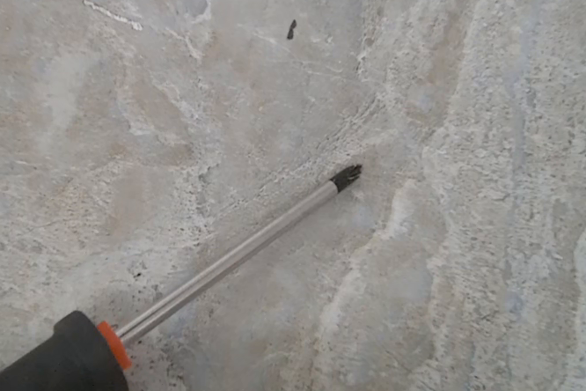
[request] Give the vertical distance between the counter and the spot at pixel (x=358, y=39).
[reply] around 0 mm
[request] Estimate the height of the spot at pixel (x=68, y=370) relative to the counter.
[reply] around 19 mm
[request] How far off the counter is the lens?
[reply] around 164 mm
